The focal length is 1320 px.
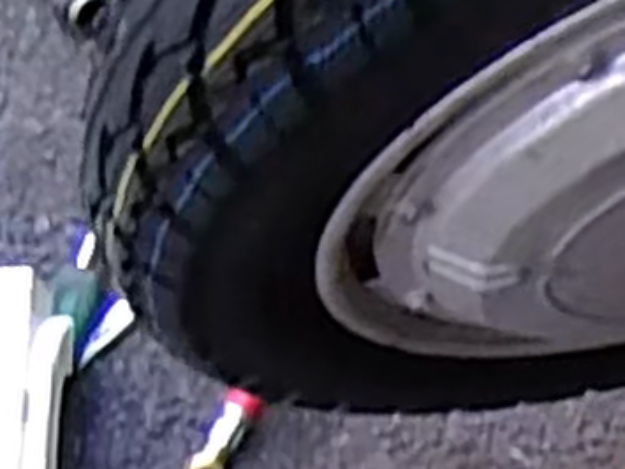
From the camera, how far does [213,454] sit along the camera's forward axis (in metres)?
0.618

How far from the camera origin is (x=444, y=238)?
1.143ft

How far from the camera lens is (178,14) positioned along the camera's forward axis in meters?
0.268

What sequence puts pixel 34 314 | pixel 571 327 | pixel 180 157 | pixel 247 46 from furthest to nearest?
1. pixel 34 314
2. pixel 571 327
3. pixel 180 157
4. pixel 247 46

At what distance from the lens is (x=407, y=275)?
38.6 centimetres

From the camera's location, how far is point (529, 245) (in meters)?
0.344

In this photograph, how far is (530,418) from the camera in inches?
24.98

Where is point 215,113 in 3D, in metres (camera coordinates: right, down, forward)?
(-0.020, -0.025, 0.271)

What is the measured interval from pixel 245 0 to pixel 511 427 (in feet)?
1.365

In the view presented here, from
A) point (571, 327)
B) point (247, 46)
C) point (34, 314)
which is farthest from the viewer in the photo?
point (34, 314)

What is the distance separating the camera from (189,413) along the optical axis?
2.107 ft

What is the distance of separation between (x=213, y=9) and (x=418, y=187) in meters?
0.092

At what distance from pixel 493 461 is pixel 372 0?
16.49 inches

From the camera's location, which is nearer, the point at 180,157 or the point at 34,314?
the point at 180,157

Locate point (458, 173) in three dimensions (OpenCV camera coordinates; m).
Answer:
(0.036, -0.015, 0.328)

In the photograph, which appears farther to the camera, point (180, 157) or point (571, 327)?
point (571, 327)

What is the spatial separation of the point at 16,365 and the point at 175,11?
35.4 cm

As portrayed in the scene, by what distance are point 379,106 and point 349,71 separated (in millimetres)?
24

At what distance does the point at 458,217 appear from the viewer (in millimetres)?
338

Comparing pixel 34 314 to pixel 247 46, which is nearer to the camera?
pixel 247 46

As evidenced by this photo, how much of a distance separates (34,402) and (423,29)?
0.390 meters

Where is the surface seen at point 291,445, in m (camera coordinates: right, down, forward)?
(-0.010, 0.099, 0.629)

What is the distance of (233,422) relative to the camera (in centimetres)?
62.6
